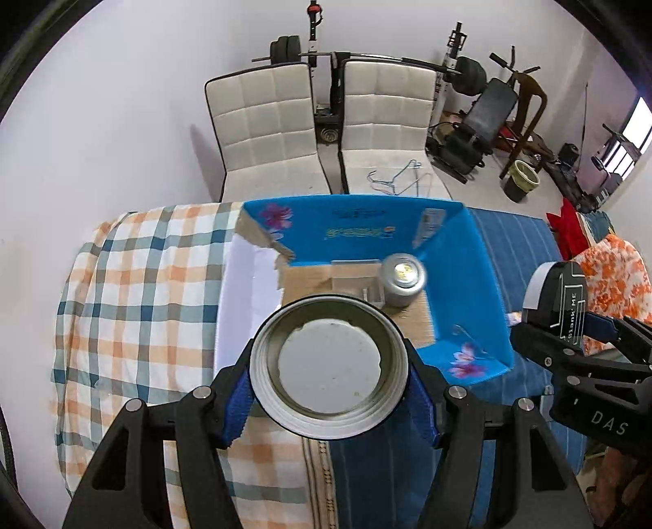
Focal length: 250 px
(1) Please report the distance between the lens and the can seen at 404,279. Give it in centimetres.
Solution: Maybe 33.1 centimetres.
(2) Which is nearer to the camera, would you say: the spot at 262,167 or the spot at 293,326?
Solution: Should be the spot at 293,326.
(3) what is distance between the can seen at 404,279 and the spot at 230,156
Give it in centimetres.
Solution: 90.3 centimetres or so.
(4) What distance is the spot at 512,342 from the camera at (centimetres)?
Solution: Somewhere near 11.8 centimetres.
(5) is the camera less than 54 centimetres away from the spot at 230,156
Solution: Nope.
